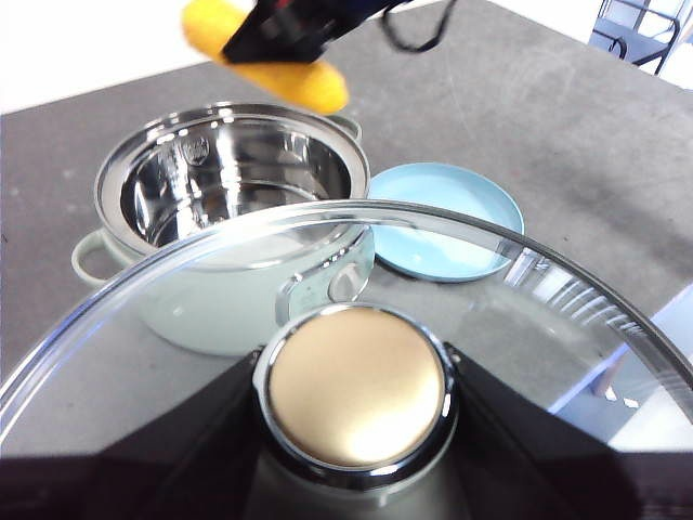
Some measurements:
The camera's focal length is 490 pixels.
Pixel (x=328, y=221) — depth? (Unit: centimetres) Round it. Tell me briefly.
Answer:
Pixel (x=328, y=221) has a depth from the camera of 21 cm.
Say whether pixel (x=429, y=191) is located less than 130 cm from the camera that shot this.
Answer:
yes
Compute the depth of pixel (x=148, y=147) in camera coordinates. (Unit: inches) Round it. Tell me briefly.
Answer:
Pixel (x=148, y=147) lies at roughly 19 in from the camera.
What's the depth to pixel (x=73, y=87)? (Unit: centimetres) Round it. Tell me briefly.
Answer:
Pixel (x=73, y=87) has a depth from the camera of 79 cm.
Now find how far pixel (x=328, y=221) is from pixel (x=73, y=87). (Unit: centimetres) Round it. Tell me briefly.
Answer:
Straight-line distance, pixel (x=73, y=87) to pixel (x=328, y=221): 78 cm.
